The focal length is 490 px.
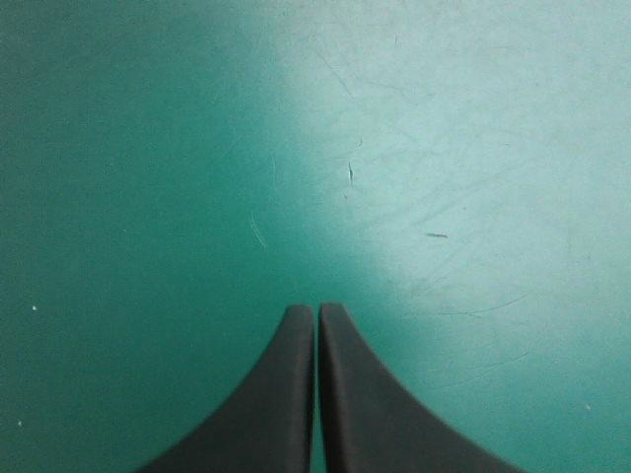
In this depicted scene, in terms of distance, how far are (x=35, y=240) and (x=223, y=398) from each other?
0.12m

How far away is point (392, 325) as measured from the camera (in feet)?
0.75

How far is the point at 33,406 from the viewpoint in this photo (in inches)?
9.29

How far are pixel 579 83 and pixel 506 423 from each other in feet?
0.53

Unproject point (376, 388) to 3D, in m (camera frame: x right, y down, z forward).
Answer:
(0.010, 0.029, 0.080)

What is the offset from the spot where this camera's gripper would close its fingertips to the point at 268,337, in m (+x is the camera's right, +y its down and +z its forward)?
(-0.022, 0.028, 0.111)

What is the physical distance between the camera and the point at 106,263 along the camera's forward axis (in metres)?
0.24

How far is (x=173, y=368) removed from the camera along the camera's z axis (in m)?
0.23

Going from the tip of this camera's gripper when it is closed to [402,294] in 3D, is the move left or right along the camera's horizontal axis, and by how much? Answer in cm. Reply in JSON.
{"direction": "right", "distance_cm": 4.1}

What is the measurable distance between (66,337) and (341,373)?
0.656 feet

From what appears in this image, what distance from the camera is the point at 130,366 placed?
234 millimetres

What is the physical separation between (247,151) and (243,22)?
66 mm

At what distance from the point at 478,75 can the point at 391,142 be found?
52 mm

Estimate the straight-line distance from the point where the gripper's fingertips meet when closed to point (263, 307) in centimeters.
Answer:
11.6

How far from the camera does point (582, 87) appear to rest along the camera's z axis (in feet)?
0.76

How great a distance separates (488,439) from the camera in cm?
22.0

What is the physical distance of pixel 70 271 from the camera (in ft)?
0.79

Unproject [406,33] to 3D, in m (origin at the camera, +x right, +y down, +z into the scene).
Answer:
(0.046, -0.088, 0.239)

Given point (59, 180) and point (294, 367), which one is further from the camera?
point (59, 180)

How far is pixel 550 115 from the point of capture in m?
0.23

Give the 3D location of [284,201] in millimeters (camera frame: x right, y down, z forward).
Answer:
(-13, -5, 236)

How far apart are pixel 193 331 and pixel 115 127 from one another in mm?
109

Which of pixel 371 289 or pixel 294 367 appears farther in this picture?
pixel 371 289

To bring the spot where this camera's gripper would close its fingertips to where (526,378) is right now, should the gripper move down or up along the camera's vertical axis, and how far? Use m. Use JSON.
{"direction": "down", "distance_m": 0.044}

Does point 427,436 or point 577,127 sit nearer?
point 427,436
